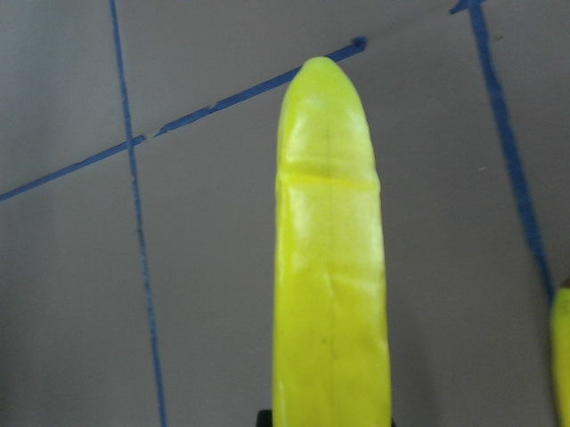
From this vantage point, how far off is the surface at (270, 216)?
Approximately 40.4 centimeters.
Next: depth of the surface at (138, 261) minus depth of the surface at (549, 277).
20.5 centimeters more distance.
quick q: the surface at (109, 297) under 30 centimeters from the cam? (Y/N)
N
